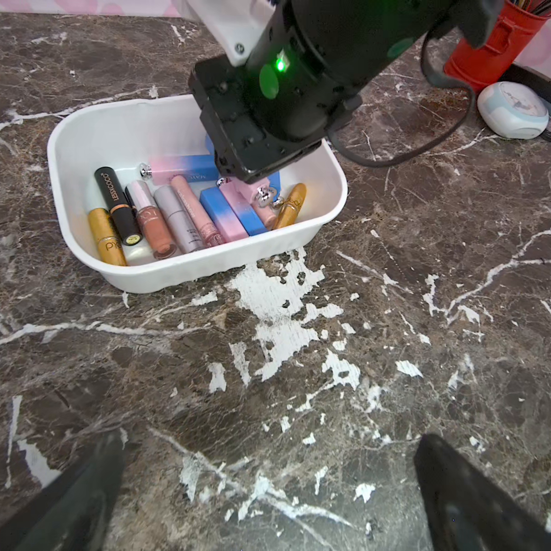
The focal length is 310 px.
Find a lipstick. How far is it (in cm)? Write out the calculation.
Pixel: (107, 178)
Edge pixels: (101, 167), (134, 243)
Apparent size = sqrt((134 - 101)^2 + (243 - 167)^2) = 83 px
Actual size: about 8.2 cm
Distance = focal length * actual size / apparent size = 310 * 8.2 / 83 = 30.6 cm
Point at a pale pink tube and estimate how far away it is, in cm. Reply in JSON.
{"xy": [199, 215], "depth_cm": 30.6}
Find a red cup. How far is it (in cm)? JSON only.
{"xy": [480, 65], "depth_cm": 50.9}
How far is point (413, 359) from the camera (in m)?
0.305
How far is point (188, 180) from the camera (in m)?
0.333
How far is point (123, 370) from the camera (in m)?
0.250
